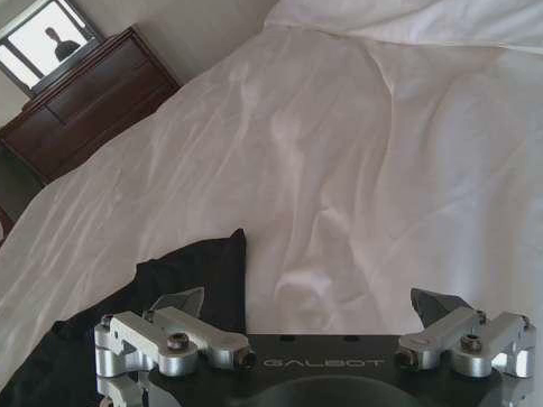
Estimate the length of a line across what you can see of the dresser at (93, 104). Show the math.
Physical size ≈ 110.6 cm
Opposite edges: (24, 160), (153, 57)
Apparent size = √((153 − 24)² + (160 − 57)²) = 165 px
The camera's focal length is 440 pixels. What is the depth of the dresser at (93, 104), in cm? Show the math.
Depth = focal length × physical size ÷ apparent size = 440 × 110.6 ÷ 165 = 294.9 cm
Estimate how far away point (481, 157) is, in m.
0.414
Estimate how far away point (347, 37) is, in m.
0.944
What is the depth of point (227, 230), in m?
0.614
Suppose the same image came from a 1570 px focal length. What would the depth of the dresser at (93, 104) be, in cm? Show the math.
Depth = focal length × physical size ÷ apparent size = 1570 × 110.6 ÷ 165 = 1052.4 cm
